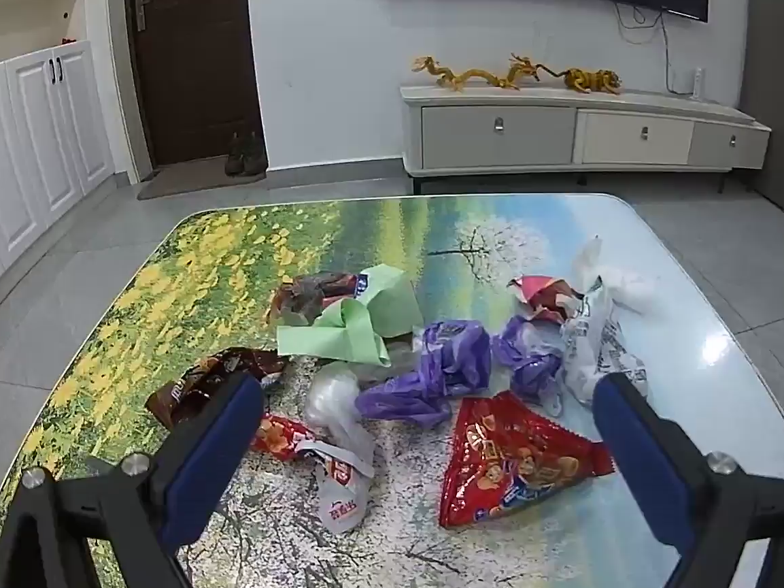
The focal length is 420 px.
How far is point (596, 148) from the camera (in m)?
1.508
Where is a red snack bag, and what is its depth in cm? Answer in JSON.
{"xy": [511, 456], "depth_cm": 17.6}
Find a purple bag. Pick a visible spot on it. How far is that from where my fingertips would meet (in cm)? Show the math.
Where the fingertips would meet: pixel (428, 364), depth: about 13.1 cm
Purple bag: pixel (455, 348), depth: about 23.3 cm
Ahead = object depth - fingertip depth = 23.3 - 13.1 = 10.2 cm
Right of the fingertips: about 1.5 cm
Down from the fingertips: about 1.8 cm
Distance = sqrt(ahead^2 + right^2 + down^2) = sqrt(10.2^2 + 1.5^2 + 1.8^2) = 10.5 cm
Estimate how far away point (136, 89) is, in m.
1.920
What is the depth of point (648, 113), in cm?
144.3
